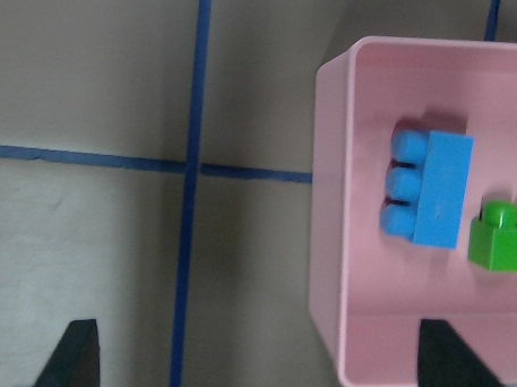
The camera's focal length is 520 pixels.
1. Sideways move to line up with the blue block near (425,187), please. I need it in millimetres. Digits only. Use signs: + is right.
157
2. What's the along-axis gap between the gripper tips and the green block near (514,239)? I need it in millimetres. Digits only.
282
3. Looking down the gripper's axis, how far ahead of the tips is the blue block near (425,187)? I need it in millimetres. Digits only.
274
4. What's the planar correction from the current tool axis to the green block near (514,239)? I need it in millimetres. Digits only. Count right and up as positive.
(238, -59)
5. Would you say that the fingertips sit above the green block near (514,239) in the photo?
no
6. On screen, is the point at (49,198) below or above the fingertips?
above
